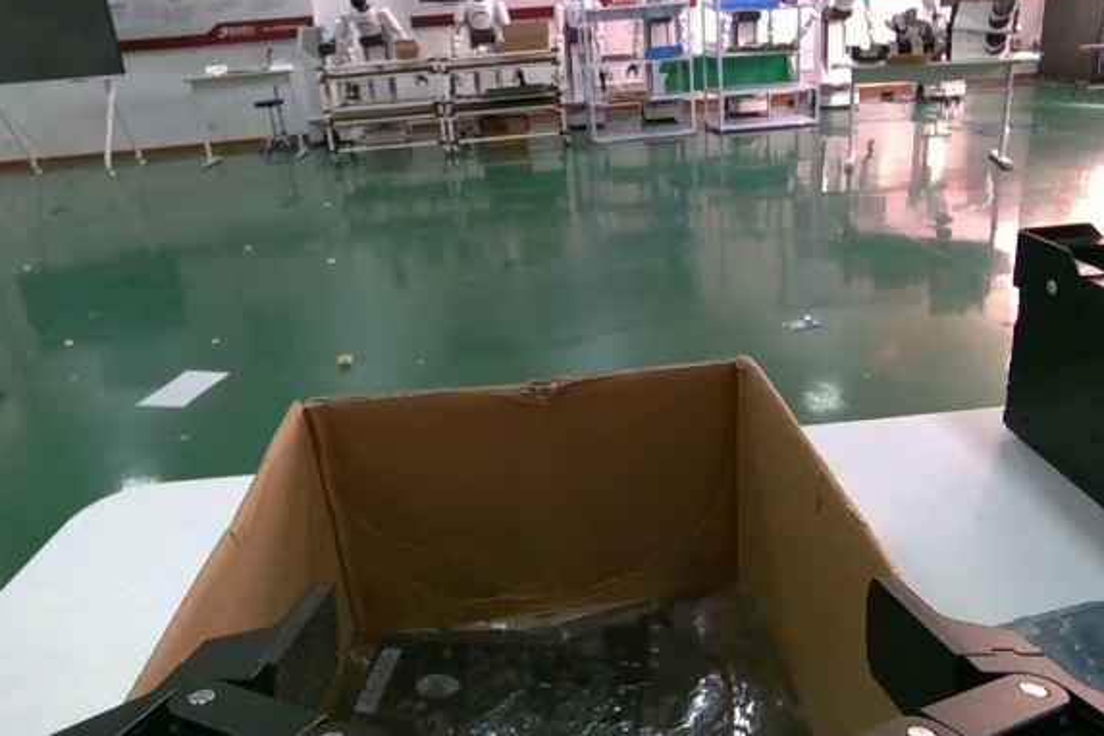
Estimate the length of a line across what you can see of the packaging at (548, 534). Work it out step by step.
Actual size ≈ 26.3 cm
Edge pixels: (237, 512), (884, 558)
Size in the image = √((884 − 237)² + (558 − 512)²) = 649 px
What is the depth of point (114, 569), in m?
0.51
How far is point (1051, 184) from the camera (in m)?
4.29
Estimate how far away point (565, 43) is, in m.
6.66
